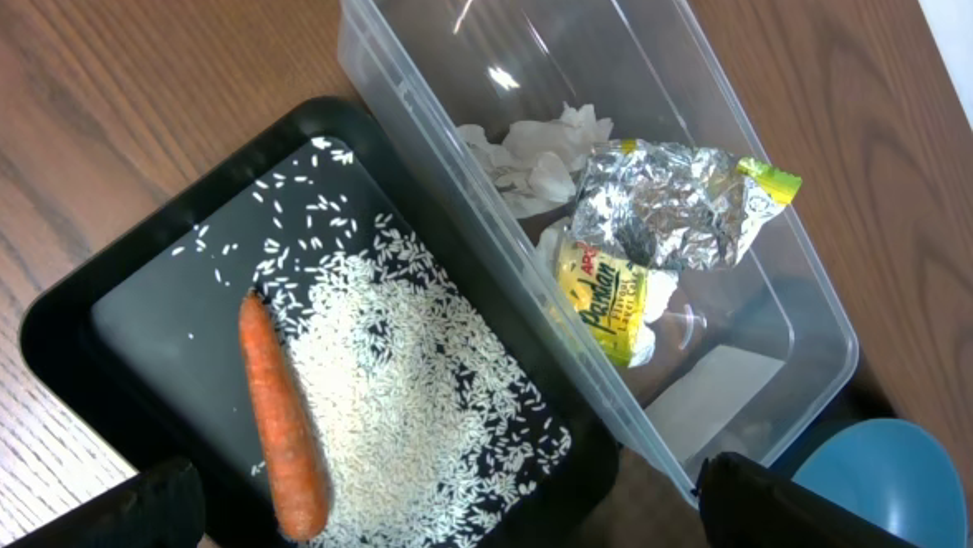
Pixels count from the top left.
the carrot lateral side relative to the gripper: left
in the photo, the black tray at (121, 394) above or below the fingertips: above
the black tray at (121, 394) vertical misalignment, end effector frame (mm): 92 down
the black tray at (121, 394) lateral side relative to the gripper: left
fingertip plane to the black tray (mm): 148
